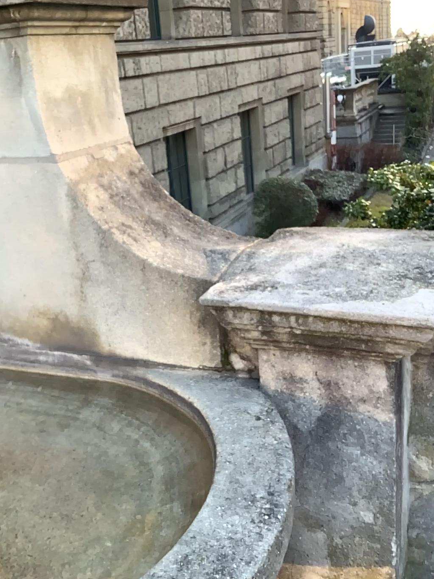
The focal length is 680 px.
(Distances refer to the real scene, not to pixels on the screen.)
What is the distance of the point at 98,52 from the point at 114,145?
0.26 metres

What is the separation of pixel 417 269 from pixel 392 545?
2.35ft

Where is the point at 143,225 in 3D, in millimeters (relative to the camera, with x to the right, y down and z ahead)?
(-203, -176, 1870)

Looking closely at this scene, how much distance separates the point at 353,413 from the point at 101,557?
0.69 meters

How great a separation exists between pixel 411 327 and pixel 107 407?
3.02ft

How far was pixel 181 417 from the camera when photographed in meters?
1.80

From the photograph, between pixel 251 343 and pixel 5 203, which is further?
pixel 5 203

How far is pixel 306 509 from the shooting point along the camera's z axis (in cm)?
178

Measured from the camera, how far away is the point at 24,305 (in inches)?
77.1

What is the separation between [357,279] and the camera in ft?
5.14

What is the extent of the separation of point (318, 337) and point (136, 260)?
0.51 meters

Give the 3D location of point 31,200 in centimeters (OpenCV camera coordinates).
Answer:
(-50, -24, 181)

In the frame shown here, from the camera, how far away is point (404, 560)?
1.92m

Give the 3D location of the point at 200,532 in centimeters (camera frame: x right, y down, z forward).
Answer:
(-3, 42, 121)

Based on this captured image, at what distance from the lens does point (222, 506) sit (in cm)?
127

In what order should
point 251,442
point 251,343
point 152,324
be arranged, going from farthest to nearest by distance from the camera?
point 152,324 > point 251,343 > point 251,442

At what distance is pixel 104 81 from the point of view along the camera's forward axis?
195 cm

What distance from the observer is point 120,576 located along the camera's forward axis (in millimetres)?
1131

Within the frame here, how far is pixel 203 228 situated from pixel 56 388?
2.14 ft

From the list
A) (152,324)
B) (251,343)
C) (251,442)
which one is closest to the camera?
(251,442)

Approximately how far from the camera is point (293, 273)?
1635 millimetres
